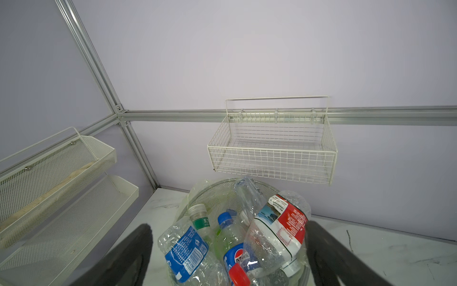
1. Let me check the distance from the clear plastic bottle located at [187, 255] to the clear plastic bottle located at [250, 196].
approximately 156 millimetres
